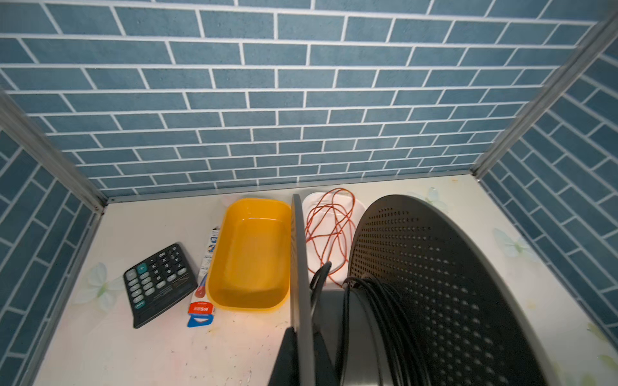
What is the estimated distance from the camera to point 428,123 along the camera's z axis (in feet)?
1.947

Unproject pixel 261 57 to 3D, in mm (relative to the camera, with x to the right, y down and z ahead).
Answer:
(-76, -273, 413)

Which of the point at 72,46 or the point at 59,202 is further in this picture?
the point at 59,202

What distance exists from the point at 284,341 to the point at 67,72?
580 millimetres

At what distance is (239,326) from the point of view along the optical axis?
0.433 metres

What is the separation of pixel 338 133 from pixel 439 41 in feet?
0.854

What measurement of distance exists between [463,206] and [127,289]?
2.902ft

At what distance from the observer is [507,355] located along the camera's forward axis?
0.217ft

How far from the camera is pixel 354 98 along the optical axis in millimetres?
506

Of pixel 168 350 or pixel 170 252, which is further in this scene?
pixel 170 252

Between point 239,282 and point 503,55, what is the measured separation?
753mm

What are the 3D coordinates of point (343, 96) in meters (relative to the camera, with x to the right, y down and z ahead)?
(0.098, -0.245, 0.498)

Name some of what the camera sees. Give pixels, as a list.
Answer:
- cable (380, 314)

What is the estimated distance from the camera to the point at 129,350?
399 mm

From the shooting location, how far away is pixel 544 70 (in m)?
0.529

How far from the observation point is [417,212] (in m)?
0.111

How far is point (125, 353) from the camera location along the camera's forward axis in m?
0.396

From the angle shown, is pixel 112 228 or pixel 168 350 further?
pixel 112 228
